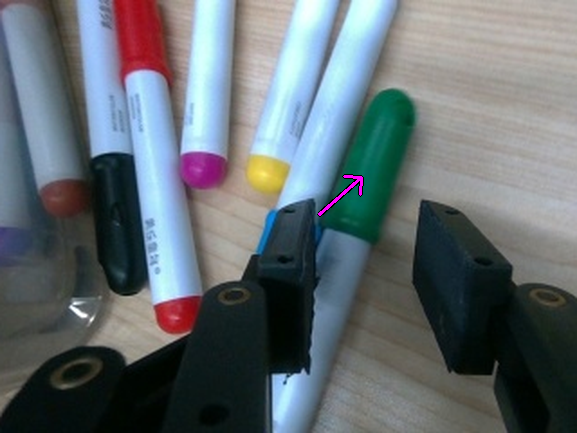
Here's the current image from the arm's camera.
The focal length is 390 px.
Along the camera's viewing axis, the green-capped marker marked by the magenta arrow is 12 centimetres out.
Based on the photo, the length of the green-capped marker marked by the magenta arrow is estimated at 5 centimetres.
